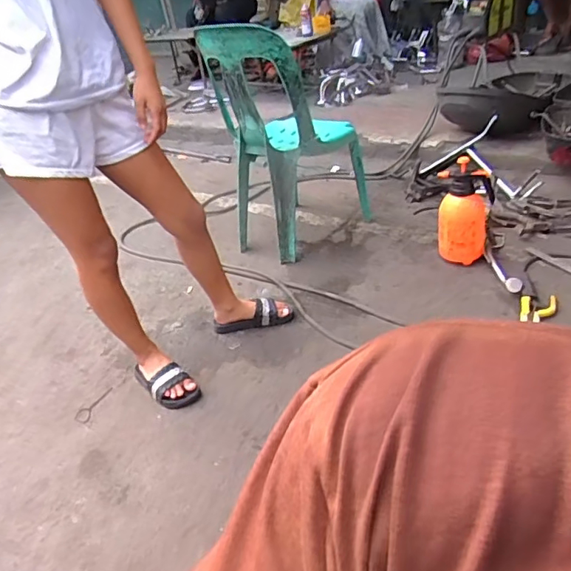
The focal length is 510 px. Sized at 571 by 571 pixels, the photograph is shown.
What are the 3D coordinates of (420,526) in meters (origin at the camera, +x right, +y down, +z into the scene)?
(0.045, 0.080, 0.170)

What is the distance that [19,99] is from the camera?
877 millimetres

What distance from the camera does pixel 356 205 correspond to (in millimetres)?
2227

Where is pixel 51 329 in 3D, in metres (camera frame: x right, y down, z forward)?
(-0.746, 0.139, 1.656)

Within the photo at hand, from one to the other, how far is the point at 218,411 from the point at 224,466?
0.160 metres

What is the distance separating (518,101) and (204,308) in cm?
161.9

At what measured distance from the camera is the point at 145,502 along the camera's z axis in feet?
3.406

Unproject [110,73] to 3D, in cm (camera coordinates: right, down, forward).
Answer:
(-33.8, -40.9, 99.6)

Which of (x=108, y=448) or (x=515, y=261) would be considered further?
(x=515, y=261)

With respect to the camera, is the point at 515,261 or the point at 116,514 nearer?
the point at 116,514

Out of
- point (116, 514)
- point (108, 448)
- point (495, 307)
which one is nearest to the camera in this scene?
point (116, 514)

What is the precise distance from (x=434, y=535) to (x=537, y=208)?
77.18 inches

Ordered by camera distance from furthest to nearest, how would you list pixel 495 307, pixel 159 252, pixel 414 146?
pixel 414 146, pixel 159 252, pixel 495 307

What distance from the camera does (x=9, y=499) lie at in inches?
43.21

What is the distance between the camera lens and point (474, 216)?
156.3cm

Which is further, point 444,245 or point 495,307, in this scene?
point 444,245

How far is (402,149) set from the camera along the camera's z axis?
8.434 feet

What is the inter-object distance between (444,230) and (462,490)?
1.489m

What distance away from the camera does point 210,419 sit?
1.206 metres

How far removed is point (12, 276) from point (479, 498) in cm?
217.4

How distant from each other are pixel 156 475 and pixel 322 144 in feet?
3.638

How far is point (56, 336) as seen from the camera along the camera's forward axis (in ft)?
5.293

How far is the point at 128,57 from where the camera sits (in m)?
1.010
